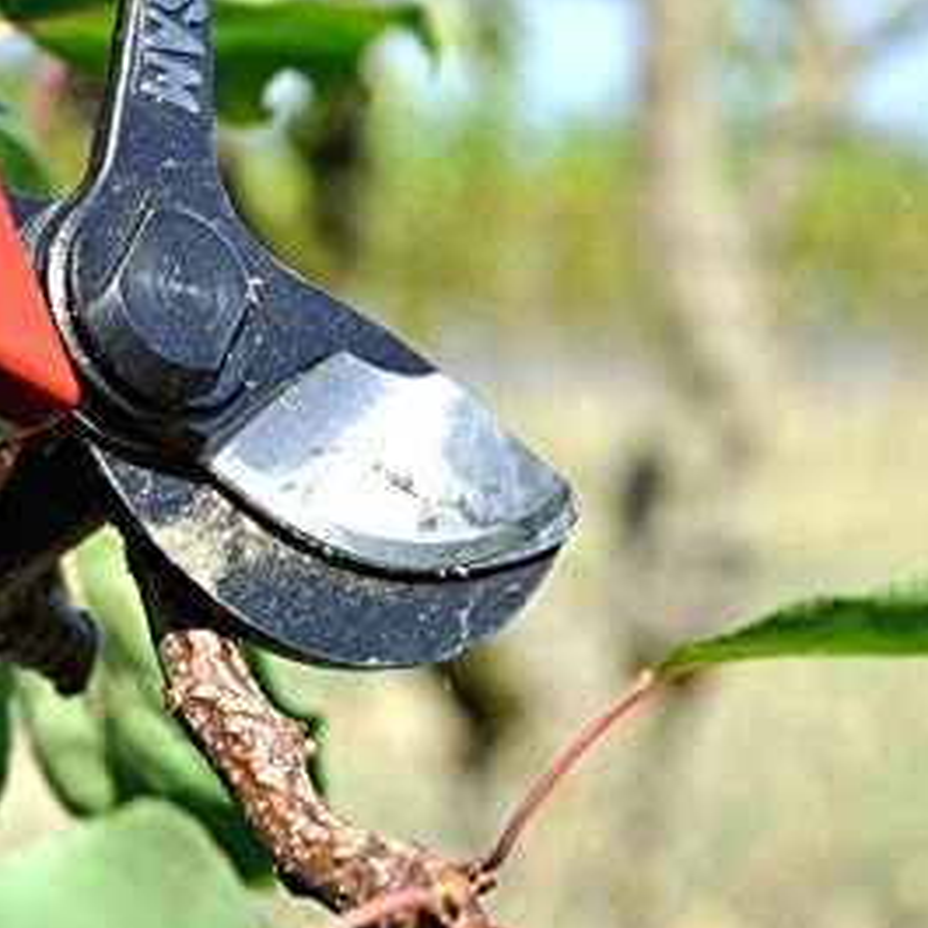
What margin of depth does the green leaf at (x=236, y=29) have over point (x=5, y=246)? Answer: ~23.7 centimetres.
Quick check: how far is the green leaf at (x=236, y=29) from the curved metal blade at (x=390, y=471)? Answer: ~22.2 centimetres.
What distance is the curved metal blade at (x=390, y=471) from the camera at? Answer: ~56.2 centimetres.
Checking: how far is the pivot bolt at (x=166, y=309) from my camera right now? Answer: ~54.9 centimetres.
How far does point (x=344, y=492) lie from the point of view of this shot? Answer: ~55.7 centimetres.
What distance separates point (x=127, y=474) from the camera? Answer: ~54.9 centimetres.
How far off is point (x=127, y=474) from the pivot bolt at (x=166, y=309)? Answer: ~2.0 centimetres.
So how far away from us is point (x=365, y=386) in this picture? Answer: ~56.8 centimetres.
